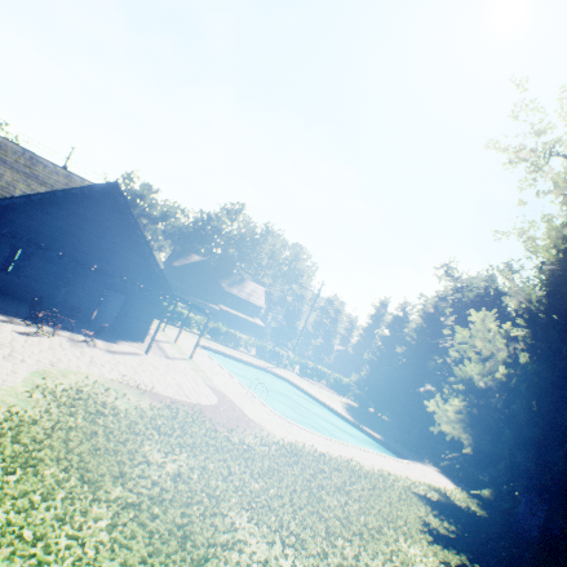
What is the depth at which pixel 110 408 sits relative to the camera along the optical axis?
11703 mm

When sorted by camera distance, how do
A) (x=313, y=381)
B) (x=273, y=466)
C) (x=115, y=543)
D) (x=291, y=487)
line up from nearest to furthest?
(x=115, y=543), (x=291, y=487), (x=273, y=466), (x=313, y=381)

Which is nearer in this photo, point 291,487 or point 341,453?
point 291,487

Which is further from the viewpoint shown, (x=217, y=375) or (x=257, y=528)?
(x=217, y=375)

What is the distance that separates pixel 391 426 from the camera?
122 ft

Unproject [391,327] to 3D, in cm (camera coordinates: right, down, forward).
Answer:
(1123, 461, 4224)

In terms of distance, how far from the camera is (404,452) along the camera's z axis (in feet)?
85.2

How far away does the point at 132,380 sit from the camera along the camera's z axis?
1573cm

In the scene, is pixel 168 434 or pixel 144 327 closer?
pixel 168 434

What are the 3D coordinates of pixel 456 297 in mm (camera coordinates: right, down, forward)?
(23201, 2001, 54598)

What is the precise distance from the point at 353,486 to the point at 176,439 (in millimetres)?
6650

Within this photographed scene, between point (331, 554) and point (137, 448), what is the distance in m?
4.97

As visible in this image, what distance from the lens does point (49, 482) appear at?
704 cm

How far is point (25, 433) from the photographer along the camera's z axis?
330 inches

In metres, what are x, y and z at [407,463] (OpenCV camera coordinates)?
(6.96, 10.10, 22.73)

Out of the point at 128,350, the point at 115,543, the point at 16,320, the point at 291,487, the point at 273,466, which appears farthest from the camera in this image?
the point at 128,350

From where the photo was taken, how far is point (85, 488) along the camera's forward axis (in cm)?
738

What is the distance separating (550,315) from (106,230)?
23.0m

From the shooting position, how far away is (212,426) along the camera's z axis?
46.1 feet

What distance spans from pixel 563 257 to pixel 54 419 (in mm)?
20271

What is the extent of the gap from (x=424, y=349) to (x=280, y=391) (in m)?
14.2

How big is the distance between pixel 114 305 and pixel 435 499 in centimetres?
1892

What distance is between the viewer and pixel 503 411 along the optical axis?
689 inches
